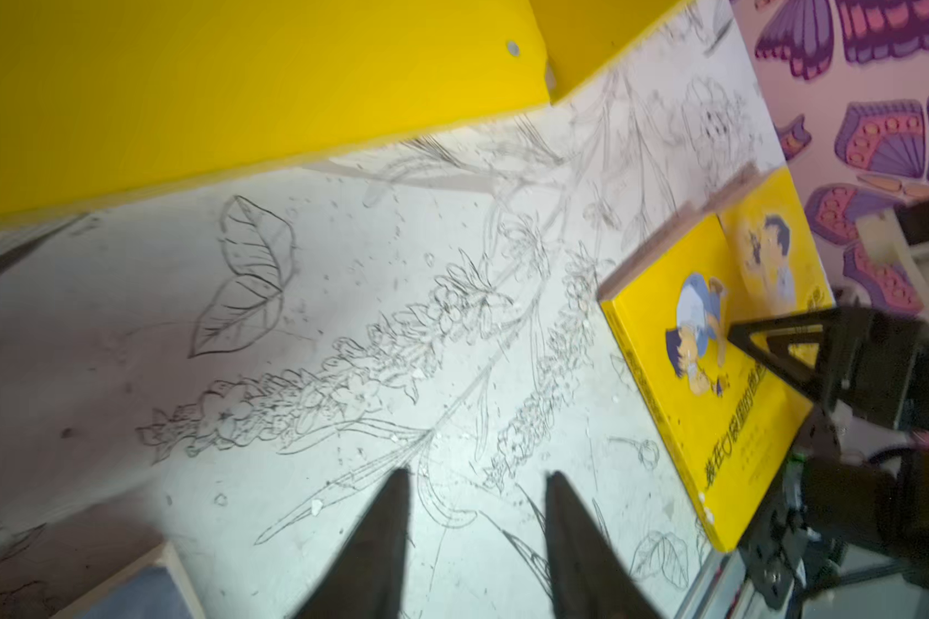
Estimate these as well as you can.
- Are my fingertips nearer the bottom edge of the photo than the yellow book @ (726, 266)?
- Yes.
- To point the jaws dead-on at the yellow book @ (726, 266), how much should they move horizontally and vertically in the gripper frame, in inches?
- The gripper should go 8.7 inches to the right and 1.8 inches down.
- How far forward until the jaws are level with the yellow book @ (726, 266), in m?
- 0.230 meters.
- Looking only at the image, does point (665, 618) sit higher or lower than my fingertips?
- Point (665, 618) is lower in the image.
